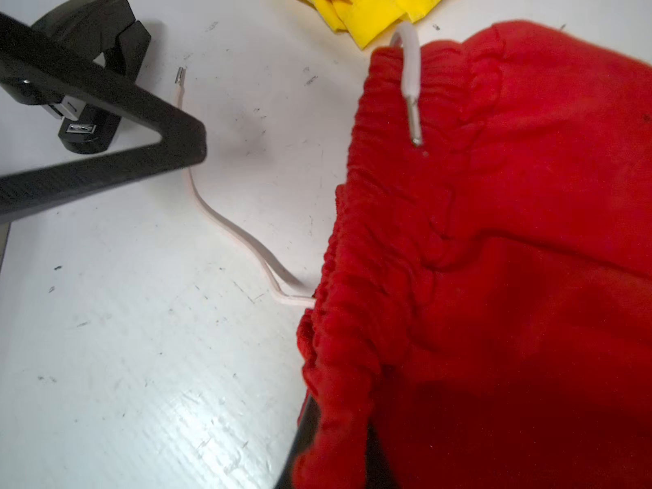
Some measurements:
Operator: How far is the surface at (290, 250) from me, looking through this camera? Give it in inches. A rough figure will do. Tell me briefly.
Robot: Roughly 6 inches.
Operator: How far is the surface at (304, 428) from me, looking through this camera? Give it in inches. A rough figure will do. Tell me briefly.
Robot: Roughly 3 inches.
Operator: How far is the surface at (181, 419) from me, looking through this camera? Give it in inches. A rough figure will do. Tell me briefly.
Robot: Roughly 5 inches.
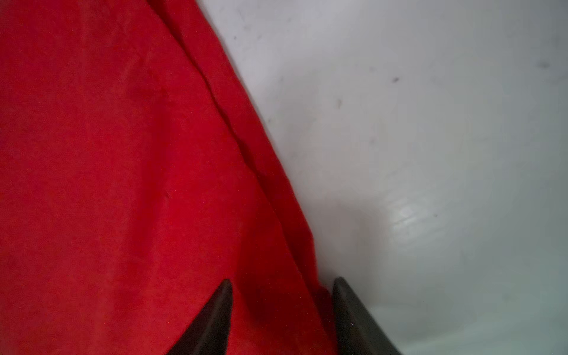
Operator: How far is the surface at (322, 215) from me, looking through this camera? Give it in inches. A rough figure will do. Tell me briefly.
Robot: Roughly 4 inches.
Operator: How far is the surface at (264, 341) from me, looking through this camera? Give it in inches. A rough figure will do. Tell me briefly.
Robot: Roughly 4 inches.
Operator: How far is the surface at (509, 221) from me, looking through this camera? Give it in inches. A rough figure will do. Tell me briefly.
Robot: Roughly 3 inches.
